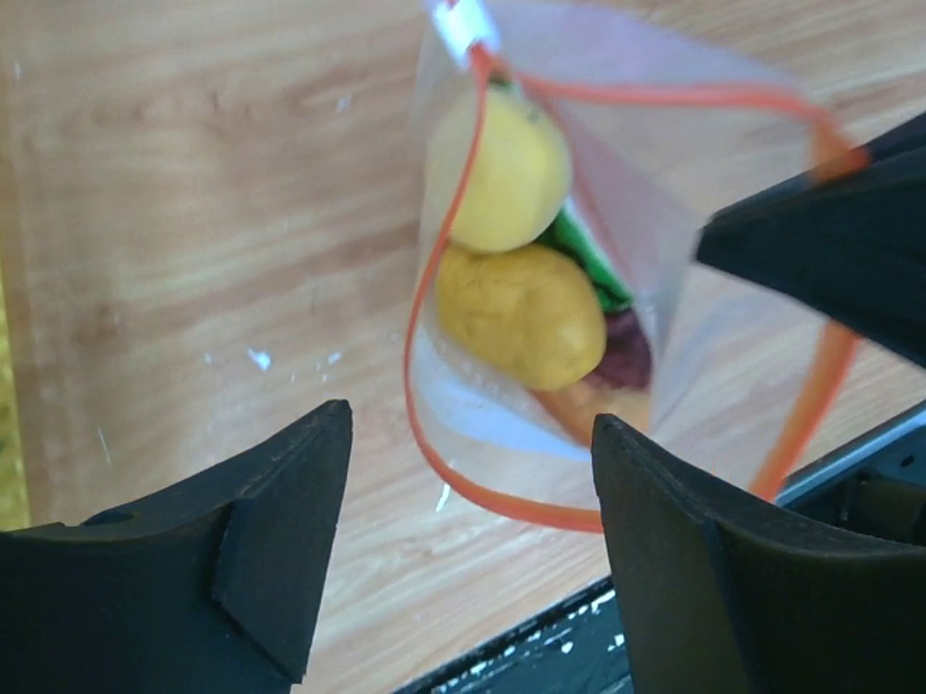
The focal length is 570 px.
How far must the fingertips go to be at the round yellow fruit at column 523, row 310? Reply in plain English.
=> Estimated at 4in.
